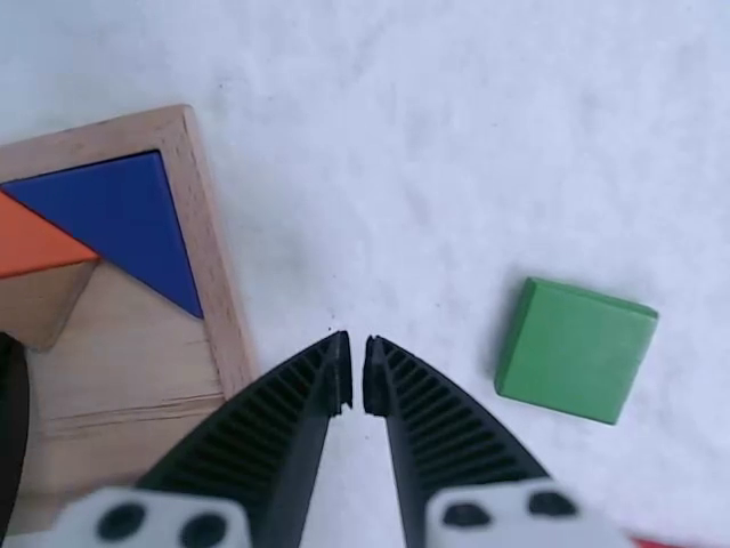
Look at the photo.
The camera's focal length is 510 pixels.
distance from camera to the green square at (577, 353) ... 145 mm.
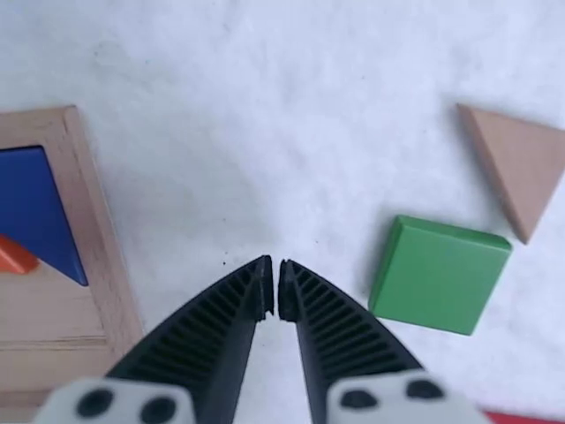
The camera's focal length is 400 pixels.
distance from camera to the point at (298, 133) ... 120 mm.
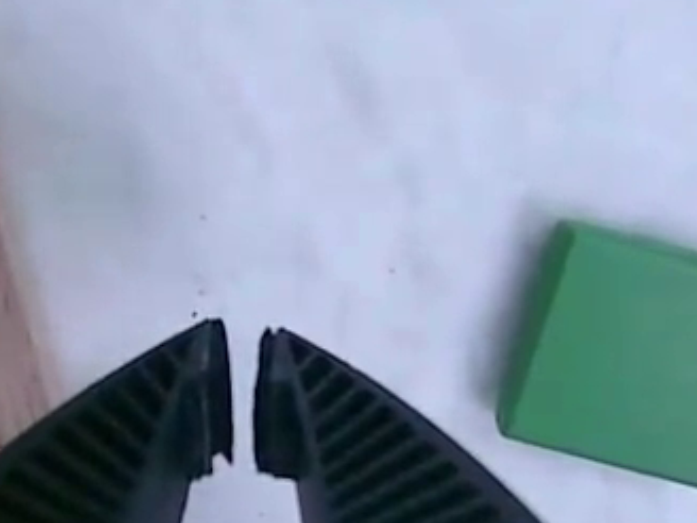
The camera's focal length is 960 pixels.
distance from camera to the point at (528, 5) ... 144 mm.
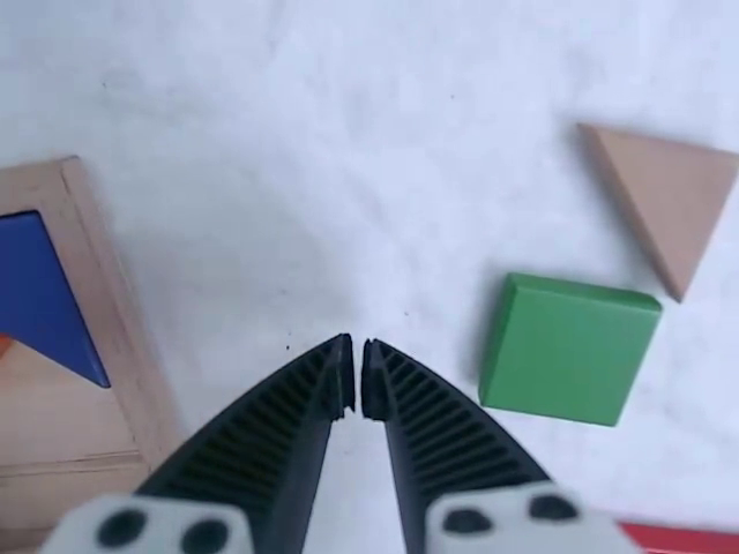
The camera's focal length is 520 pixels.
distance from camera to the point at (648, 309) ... 121 mm.
